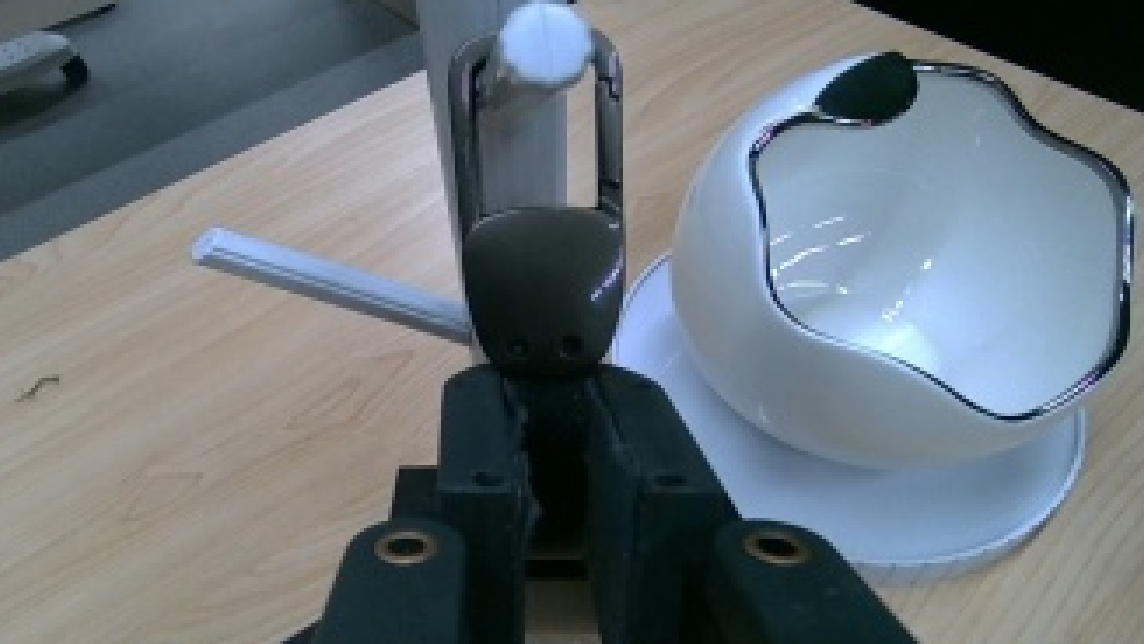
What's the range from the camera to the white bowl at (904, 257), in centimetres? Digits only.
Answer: 28.3
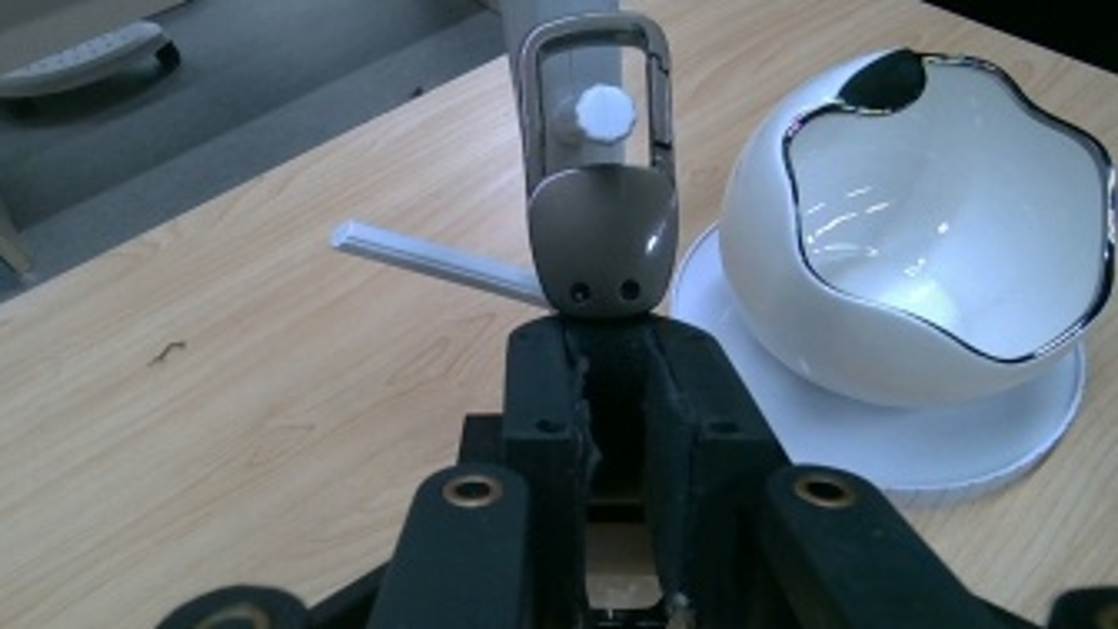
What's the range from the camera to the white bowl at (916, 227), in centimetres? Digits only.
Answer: 30.9
